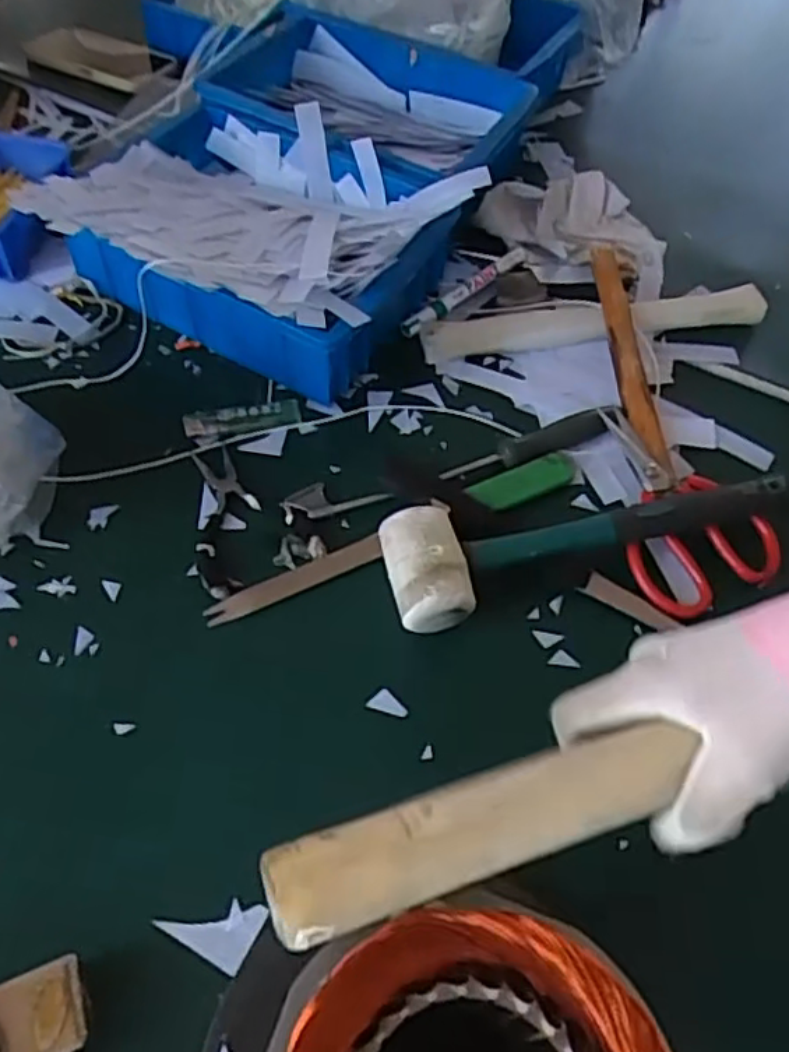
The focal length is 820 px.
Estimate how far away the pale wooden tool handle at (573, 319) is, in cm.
69.3
